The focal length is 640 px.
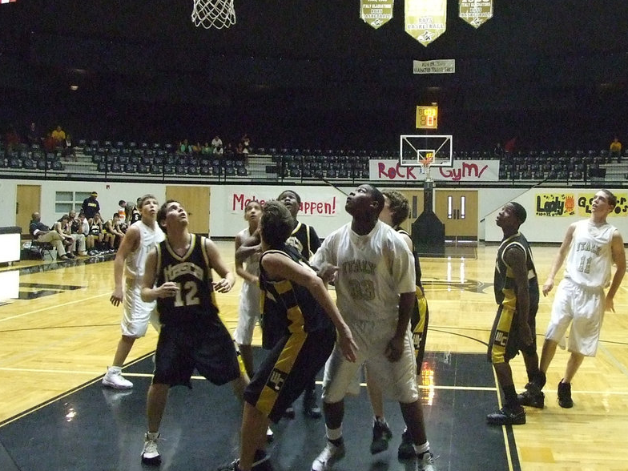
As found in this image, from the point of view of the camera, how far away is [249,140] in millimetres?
27598

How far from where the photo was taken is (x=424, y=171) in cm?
2101

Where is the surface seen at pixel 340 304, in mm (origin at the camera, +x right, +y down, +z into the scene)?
(159, 404, 3813)

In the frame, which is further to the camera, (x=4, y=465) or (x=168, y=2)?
(x=168, y=2)

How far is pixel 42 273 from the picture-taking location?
14715 mm

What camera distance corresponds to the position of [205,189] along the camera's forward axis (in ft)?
82.4

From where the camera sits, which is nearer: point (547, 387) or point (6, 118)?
point (547, 387)

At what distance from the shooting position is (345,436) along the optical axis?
4.58 m

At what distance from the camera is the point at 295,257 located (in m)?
3.62

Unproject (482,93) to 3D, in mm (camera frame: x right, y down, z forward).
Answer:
(6728, -5669, 24691)

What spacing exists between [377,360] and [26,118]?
24524 mm

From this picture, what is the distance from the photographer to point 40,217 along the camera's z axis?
880 inches

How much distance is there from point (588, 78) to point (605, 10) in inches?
98.2

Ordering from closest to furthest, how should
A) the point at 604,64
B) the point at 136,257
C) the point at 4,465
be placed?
the point at 4,465
the point at 136,257
the point at 604,64

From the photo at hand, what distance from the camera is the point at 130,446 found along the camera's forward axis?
14.6ft

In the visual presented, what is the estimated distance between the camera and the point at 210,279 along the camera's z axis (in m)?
4.27

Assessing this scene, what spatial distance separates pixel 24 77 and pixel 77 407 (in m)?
21.2

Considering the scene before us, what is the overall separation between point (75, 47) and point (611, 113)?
68.0 ft

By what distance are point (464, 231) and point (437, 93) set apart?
18.7 ft

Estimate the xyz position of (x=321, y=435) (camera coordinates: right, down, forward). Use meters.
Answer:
(0.06, 1.40, 4.64)

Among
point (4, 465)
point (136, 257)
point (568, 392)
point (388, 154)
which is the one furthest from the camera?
point (388, 154)

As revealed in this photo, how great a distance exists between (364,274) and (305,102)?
75.0 feet
